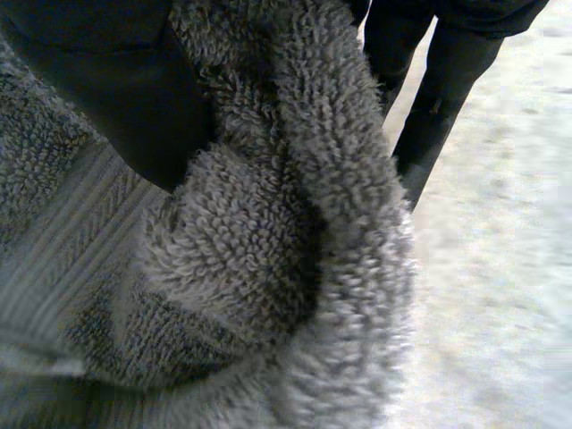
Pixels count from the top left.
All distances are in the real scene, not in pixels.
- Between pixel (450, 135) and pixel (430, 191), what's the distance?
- I get 3.7 in.
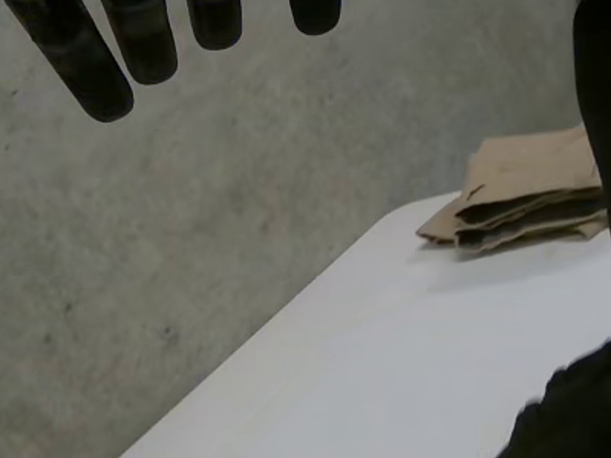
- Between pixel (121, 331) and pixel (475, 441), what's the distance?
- I get 17.3 in.
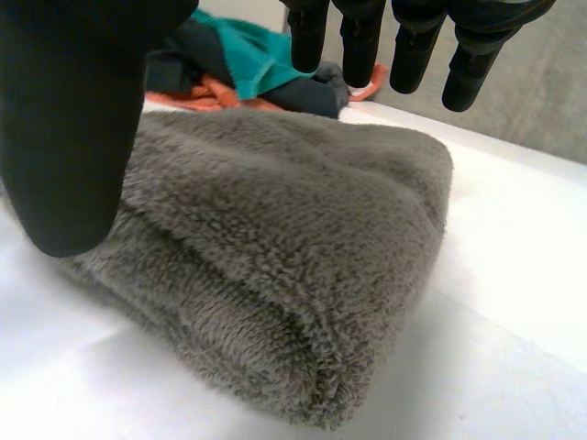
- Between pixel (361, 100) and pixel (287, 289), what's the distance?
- I get 26.8 in.
